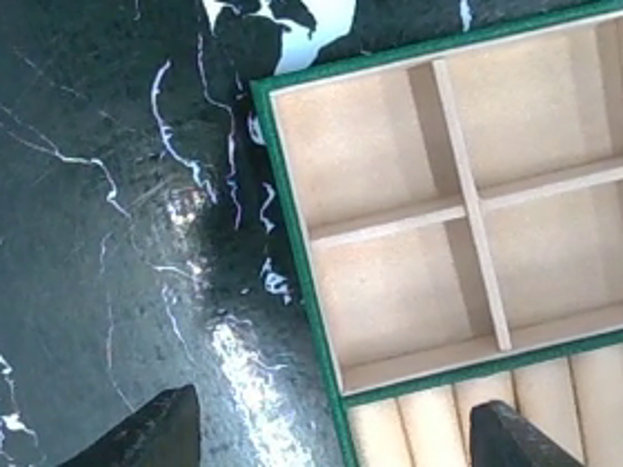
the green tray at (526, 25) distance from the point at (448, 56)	2.6cm
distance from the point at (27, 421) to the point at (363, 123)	13.1cm
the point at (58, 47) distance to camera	24.2cm
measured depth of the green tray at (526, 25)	22.1cm
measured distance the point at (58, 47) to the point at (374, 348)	12.1cm
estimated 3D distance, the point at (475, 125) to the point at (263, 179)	6.1cm
